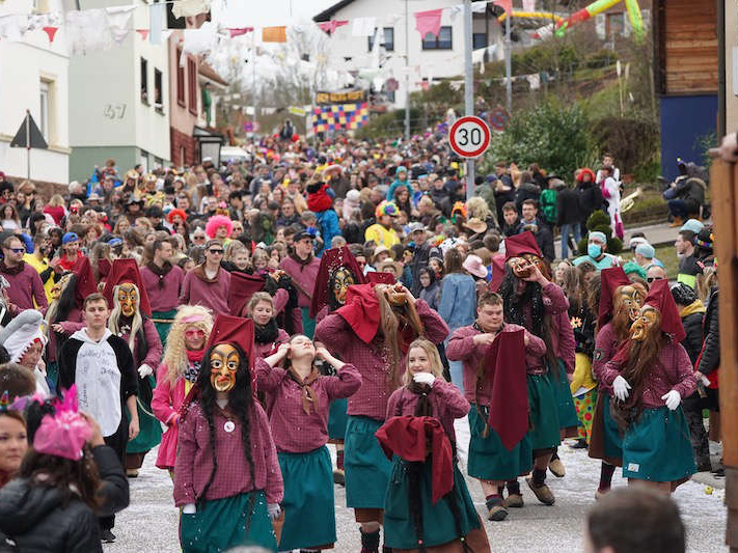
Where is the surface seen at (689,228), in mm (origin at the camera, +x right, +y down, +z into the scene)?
(3420, -509, 14664)

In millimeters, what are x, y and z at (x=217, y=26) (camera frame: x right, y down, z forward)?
(-2921, -4822, 26614)

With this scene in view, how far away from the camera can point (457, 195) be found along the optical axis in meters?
24.7

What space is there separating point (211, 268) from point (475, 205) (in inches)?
160

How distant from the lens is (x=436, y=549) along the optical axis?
8.18 metres

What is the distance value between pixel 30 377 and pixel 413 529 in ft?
9.07

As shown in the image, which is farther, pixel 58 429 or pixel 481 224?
pixel 481 224

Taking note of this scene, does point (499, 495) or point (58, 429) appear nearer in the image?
point (58, 429)

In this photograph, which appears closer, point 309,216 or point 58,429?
point 58,429

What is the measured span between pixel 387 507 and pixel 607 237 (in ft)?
32.6

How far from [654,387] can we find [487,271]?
5.37 m

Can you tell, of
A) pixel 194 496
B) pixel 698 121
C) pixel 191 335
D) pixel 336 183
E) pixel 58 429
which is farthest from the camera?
pixel 698 121

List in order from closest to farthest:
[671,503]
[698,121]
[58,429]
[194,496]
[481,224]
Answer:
1. [671,503]
2. [58,429]
3. [194,496]
4. [481,224]
5. [698,121]

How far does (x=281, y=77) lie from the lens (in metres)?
72.1

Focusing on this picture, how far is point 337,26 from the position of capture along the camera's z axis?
84.3 ft

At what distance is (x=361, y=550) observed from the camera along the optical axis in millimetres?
9189

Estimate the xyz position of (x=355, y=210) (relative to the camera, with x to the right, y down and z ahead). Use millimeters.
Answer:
(-228, -1121, 23270)

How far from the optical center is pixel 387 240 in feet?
62.1

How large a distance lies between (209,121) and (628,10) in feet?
72.5

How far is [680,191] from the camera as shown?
26042 millimetres

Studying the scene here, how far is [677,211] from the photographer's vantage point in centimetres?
2595

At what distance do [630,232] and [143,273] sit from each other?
1522 centimetres

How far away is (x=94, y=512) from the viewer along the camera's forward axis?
5.11m
